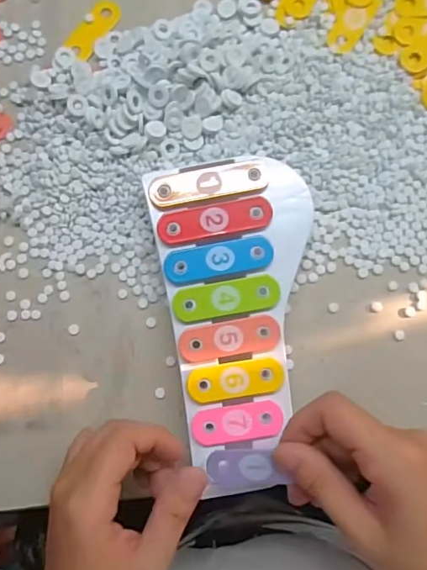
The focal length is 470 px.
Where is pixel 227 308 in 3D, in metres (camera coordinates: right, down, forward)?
(0.009, 0.016, 0.324)

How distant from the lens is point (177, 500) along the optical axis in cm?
25.5

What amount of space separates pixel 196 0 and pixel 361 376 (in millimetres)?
328

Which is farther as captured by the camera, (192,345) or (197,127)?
(197,127)

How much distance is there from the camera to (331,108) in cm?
37.6

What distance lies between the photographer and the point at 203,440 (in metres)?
0.310

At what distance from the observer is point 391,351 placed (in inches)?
14.13

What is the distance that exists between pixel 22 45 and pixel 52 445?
318 mm

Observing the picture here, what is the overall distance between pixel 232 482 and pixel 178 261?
0.492ft

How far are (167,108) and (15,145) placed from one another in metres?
0.125

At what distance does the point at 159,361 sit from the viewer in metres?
0.351

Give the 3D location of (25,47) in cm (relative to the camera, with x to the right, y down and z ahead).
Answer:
(-15.4, -19.4, 37.9)

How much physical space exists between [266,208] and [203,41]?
14.2 cm

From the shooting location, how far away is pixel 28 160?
1.206 ft

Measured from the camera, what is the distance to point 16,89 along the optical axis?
0.373 meters

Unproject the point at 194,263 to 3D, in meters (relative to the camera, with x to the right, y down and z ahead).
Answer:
(-0.013, -0.015, 0.326)

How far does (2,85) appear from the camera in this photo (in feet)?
1.228

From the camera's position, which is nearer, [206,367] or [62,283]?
[206,367]

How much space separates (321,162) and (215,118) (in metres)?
0.089

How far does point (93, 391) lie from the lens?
347 millimetres

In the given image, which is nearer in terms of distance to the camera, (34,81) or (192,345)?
(192,345)
